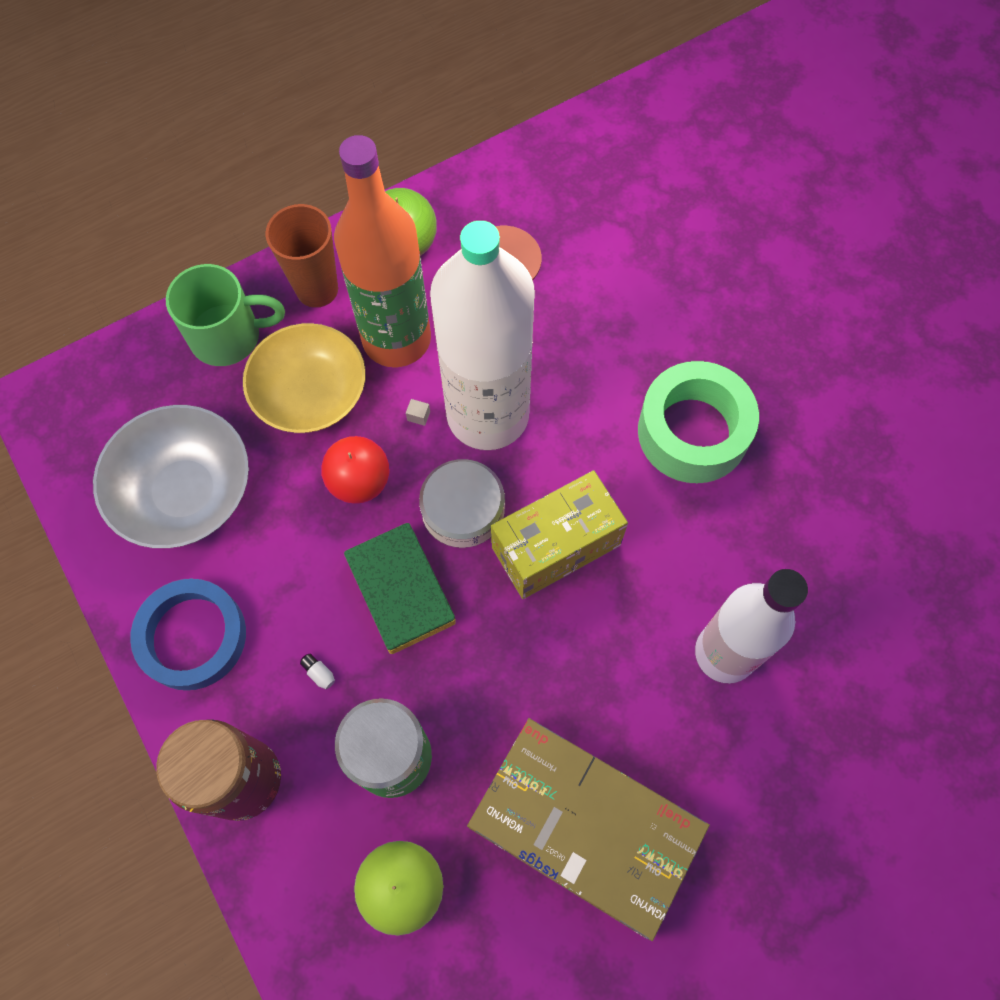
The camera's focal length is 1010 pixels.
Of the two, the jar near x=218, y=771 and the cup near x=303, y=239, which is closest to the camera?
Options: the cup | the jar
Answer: the jar
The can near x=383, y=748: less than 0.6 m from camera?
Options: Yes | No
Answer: No
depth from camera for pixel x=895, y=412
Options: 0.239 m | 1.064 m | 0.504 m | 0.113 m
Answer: 1.064 m
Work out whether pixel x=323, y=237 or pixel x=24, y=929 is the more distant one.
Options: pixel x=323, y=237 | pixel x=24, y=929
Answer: pixel x=24, y=929
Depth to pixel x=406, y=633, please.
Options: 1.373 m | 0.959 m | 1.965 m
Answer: 0.959 m
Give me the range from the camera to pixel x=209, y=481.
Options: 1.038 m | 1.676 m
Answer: 1.038 m
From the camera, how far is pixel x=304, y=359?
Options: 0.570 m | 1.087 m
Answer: 1.087 m
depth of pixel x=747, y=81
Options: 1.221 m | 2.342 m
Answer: 1.221 m
